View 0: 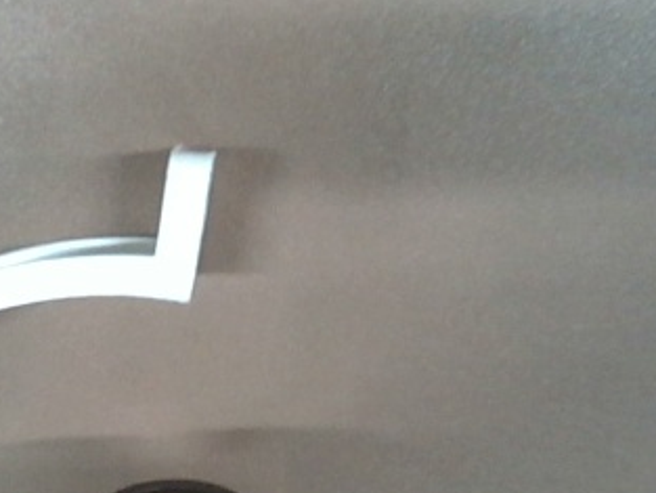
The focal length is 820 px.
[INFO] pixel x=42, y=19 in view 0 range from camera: 0.15 m.
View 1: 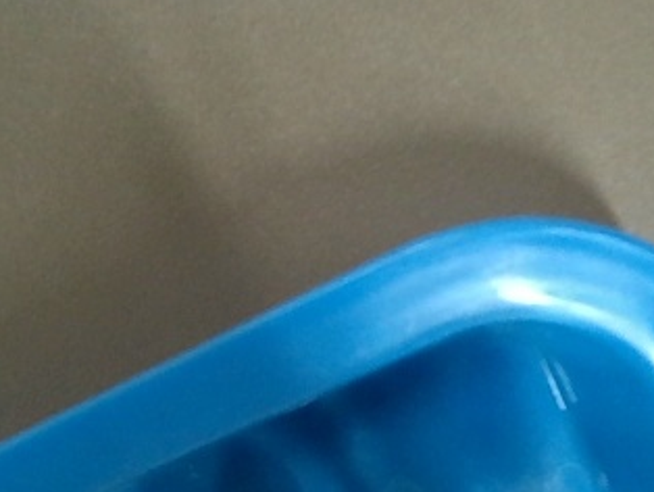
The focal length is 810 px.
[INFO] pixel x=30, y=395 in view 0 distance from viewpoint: 0.16 m.
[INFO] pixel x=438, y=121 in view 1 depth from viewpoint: 0.13 m.
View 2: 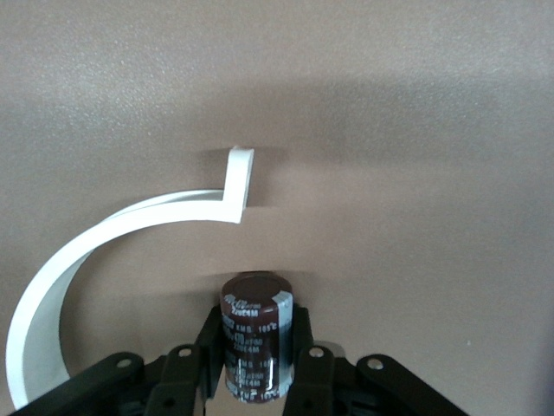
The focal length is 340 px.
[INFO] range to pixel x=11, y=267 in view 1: 0.14 m.
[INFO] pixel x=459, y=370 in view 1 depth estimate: 0.14 m.
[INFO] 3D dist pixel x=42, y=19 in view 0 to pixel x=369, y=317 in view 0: 0.09 m.
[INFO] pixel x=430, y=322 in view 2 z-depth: 0.16 m.
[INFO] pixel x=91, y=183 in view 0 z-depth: 0.16 m.
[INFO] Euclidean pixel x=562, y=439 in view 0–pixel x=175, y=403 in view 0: 0.09 m.
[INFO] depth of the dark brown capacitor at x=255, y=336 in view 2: 0.13 m.
